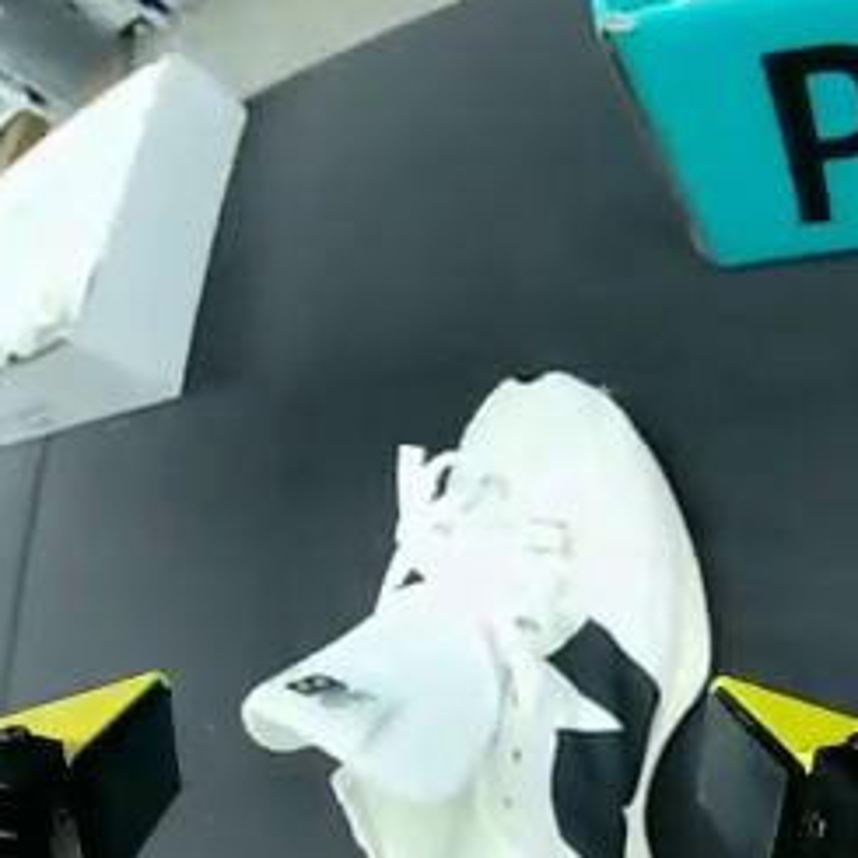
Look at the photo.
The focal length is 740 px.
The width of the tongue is 0.06 meters.
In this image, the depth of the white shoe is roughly 0.21 meters.
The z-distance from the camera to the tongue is 0.20 meters.
